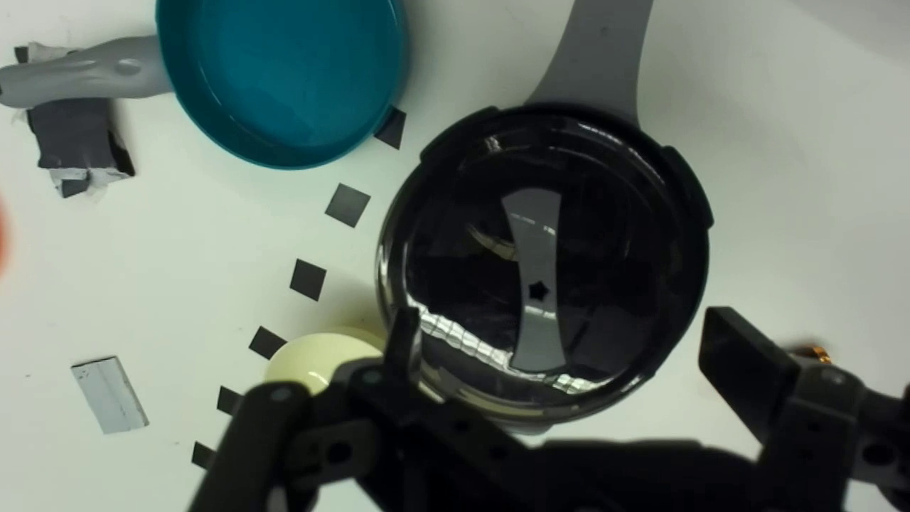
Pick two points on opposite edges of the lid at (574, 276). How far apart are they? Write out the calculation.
Actual span ≈ 10.8 cm
Edges: (396, 196), (688, 327)
Span in pixels = sqrt((688 - 396)^2 + (327 - 196)^2) = 320 px
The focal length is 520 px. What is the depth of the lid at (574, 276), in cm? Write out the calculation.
Distance = focal length * actual span / span in pixels = 520 * 10.8 / 320 = 17.6 cm
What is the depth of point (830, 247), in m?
0.245
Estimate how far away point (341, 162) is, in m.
0.270
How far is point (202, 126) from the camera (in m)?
0.246
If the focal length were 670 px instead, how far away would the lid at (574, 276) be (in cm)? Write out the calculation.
Distance = focal length * actual span / span in pixels = 670 * 10.8 / 320 = 22.6 cm
